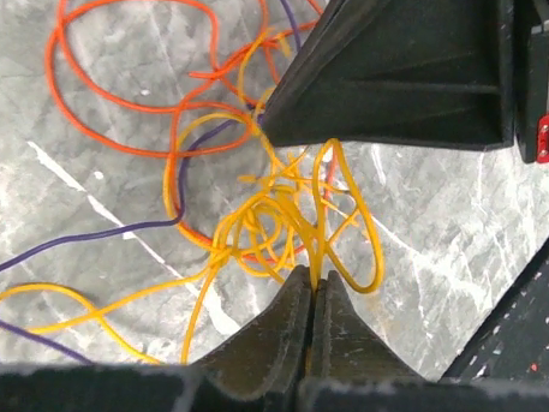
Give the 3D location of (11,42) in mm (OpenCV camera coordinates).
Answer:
(-91, -57, 194)

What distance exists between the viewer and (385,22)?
135 millimetres

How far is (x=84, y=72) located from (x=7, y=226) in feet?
0.204

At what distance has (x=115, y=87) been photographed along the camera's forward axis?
20.6 centimetres

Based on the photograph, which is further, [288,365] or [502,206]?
[502,206]

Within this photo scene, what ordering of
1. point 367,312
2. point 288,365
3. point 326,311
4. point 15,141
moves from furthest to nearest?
point 367,312
point 15,141
point 326,311
point 288,365

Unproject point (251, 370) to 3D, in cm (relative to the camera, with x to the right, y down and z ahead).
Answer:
(-0.3, 2.5, 7.8)

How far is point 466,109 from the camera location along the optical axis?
15.2 centimetres

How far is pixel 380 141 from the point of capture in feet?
0.539

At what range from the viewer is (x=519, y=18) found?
11.3 centimetres

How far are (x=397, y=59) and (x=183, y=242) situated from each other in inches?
4.65

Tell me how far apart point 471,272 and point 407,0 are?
0.601 ft

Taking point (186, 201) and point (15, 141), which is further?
point (186, 201)

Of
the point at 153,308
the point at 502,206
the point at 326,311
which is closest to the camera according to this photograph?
the point at 326,311

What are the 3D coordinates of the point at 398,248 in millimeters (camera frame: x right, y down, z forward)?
(62, 21, 255)

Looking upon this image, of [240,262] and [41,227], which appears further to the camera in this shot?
[240,262]

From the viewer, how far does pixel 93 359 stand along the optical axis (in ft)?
0.694

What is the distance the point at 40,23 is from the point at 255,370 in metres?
0.168

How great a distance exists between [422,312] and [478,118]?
5.54 inches

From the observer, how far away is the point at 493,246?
0.903 ft

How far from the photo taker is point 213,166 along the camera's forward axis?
0.724 feet

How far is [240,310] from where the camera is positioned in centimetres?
23.0

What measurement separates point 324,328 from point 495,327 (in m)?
0.222
